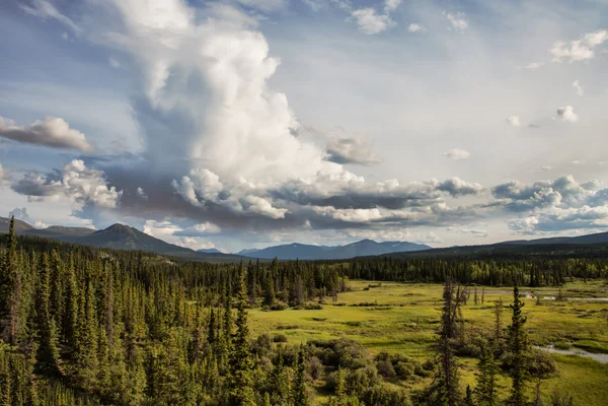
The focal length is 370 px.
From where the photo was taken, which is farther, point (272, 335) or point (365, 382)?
point (272, 335)

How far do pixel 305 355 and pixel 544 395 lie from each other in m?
32.2

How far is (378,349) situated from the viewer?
66125 millimetres

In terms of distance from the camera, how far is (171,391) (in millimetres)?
50844

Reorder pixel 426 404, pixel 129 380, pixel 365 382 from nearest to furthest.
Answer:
pixel 426 404 < pixel 365 382 < pixel 129 380

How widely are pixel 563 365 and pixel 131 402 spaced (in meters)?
61.7

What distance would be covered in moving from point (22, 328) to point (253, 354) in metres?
51.2

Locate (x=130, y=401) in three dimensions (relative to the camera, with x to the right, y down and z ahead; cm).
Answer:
(-2364, 2695, 5091)

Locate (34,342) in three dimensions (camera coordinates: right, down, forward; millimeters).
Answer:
(-52880, 27386, 73562)

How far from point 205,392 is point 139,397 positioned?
9.29 meters

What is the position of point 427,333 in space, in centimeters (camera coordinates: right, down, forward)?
(2471, 2614, 7512)

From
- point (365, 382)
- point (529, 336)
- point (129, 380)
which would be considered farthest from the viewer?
point (529, 336)

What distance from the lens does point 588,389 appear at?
155ft

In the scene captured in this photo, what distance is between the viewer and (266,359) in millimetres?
58906

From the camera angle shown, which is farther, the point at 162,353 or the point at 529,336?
the point at 529,336

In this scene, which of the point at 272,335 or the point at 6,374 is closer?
the point at 6,374

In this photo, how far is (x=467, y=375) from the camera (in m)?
53.2

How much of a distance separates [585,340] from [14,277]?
366 ft

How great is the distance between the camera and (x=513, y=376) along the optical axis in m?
33.8

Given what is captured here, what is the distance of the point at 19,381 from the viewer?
51.5m

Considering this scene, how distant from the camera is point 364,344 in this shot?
69062 millimetres

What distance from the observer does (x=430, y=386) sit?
47906 mm

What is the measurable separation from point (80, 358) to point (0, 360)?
1108 cm
